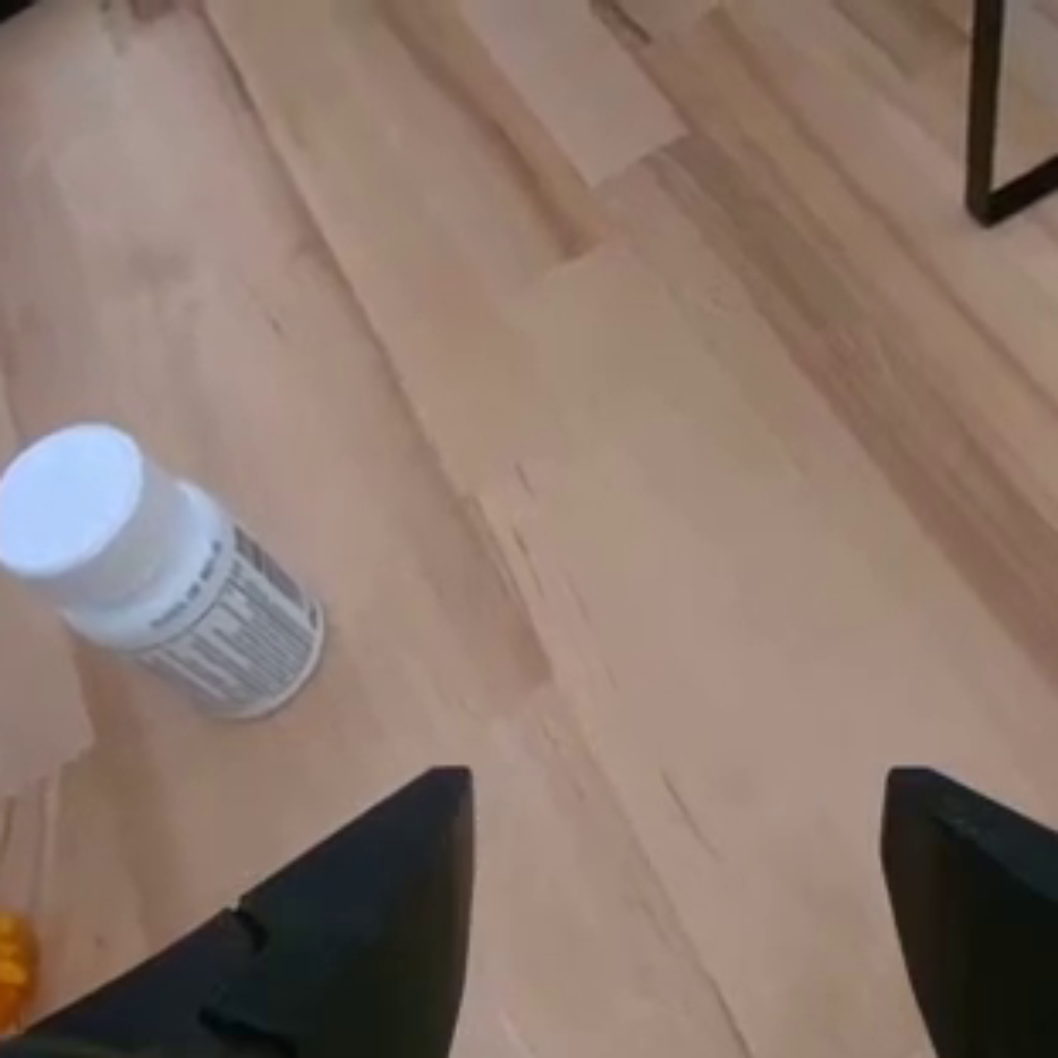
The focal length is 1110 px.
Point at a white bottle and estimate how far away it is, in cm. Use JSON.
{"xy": [107, 532], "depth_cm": 26.1}
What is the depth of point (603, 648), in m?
0.321
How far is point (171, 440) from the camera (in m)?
0.398
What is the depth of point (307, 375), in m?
0.394
